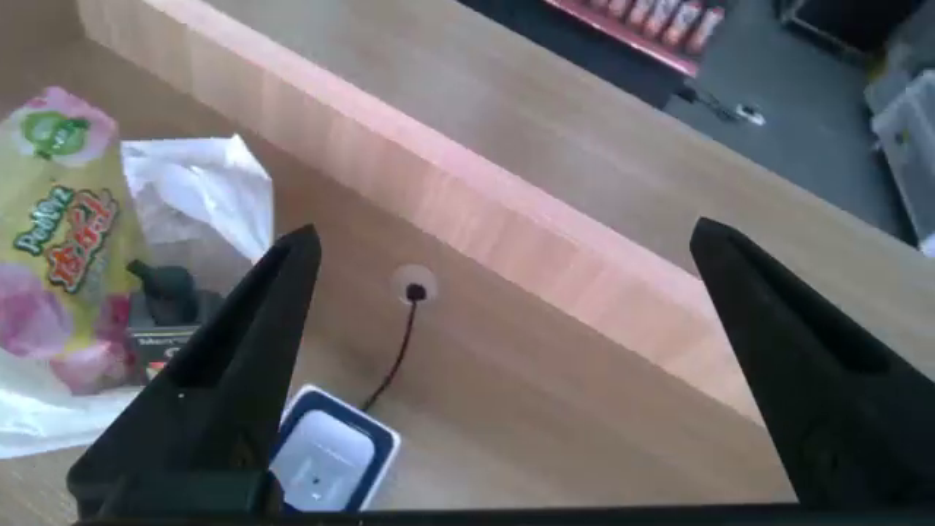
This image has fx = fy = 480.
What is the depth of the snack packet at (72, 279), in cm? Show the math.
Physical size ≈ 21.8 cm
Edges: (72, 95), (72, 392)
Apparent size = 392 - 95 = 297 px
Depth = focal length * physical size / apparent size = 480 * 21.8 / 297 = 35.2 cm
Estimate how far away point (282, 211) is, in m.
0.534
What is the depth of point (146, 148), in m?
0.385
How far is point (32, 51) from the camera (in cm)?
54.9
